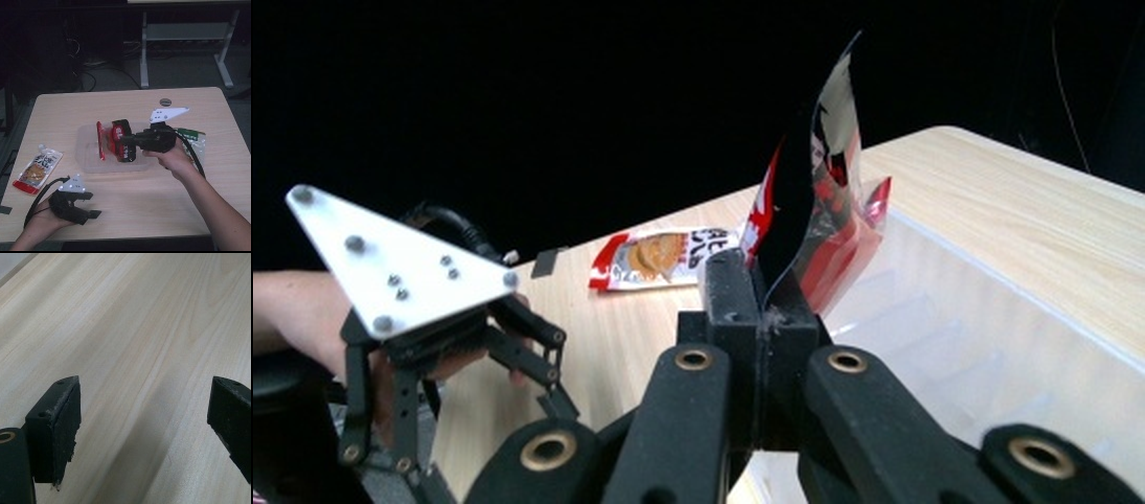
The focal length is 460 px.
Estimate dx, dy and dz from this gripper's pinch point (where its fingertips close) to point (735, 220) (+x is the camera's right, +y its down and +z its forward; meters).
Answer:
(0.030, -0.038, 0.368)

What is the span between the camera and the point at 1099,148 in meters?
1.150

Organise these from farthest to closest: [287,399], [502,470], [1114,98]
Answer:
[1114,98] > [287,399] > [502,470]

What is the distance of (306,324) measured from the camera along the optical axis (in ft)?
0.814

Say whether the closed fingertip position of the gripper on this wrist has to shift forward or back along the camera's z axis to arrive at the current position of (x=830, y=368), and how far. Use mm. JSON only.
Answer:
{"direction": "back", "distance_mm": 43}

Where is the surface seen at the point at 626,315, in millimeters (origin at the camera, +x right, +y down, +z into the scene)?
(-61, 55, 390)

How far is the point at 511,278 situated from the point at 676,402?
0.170m

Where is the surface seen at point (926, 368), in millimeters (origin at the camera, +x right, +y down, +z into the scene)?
(122, 62, 243)

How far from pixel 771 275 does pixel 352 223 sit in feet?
0.604

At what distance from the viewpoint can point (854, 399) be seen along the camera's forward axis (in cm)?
6.2

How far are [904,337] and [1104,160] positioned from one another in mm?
1314

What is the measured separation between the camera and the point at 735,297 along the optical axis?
0.284 ft

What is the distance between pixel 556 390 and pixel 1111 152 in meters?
1.458

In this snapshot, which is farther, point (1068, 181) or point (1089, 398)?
point (1068, 181)

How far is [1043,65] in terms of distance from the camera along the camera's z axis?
1.129 metres

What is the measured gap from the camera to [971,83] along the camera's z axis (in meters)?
1.145

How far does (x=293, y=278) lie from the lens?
270 mm

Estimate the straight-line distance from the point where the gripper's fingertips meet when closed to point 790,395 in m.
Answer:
0.039

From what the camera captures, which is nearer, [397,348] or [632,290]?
[397,348]

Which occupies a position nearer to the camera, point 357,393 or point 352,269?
point 352,269

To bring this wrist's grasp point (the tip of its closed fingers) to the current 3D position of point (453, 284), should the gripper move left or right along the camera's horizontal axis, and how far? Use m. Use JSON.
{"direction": "left", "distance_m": 0.115}

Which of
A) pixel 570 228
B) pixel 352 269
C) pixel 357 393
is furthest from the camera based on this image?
pixel 570 228

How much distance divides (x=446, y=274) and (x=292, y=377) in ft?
0.710

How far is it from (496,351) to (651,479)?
0.768ft

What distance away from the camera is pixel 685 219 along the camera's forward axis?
0.508 meters

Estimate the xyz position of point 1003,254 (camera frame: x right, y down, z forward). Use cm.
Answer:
(24.4, 0.3, 36.4)

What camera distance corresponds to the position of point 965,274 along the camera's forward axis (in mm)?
236
